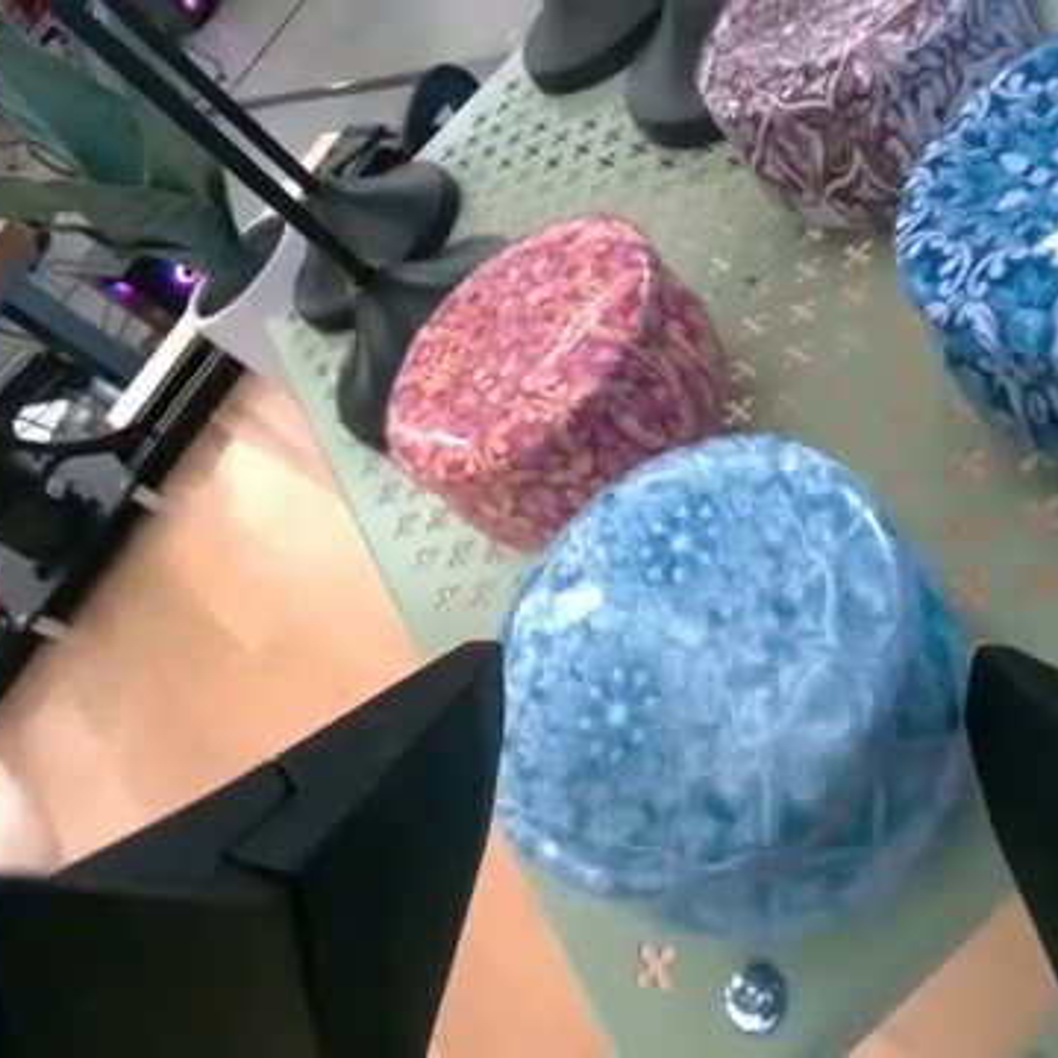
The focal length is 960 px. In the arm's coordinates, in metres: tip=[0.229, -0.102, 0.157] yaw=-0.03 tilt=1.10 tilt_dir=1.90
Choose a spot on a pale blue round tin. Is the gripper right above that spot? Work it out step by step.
Pale blue round tin: pixel (721, 589)
Where the gripper would land: (749, 684)
Error right in the image ≈ -0.001 m
Error up in the image ≈ 0.011 m
Image right, in the arm's axes = (cos(yaw), sin(yaw)) = (cos(-0.03), sin(-0.03)) = (1.000, -0.030)
Image up, in the arm's axes = (-sin(yaw), cos(yaw)) = (0.030, 1.000)
Move = error right × image right + error up × image up = -0.001 × (1.000, -0.030) + 0.011 × (0.030, 1.000) = (-0.001, 0.011) m
Goal = tip + move = (0.229, -0.102) + (-0.001, 0.011) = (0.228, -0.091) m
Distance to move = √((-0.001)² + 0.011²) = 0.011 m
Lined up (within 0.02 m)? 0.011 < 0.02, so yes
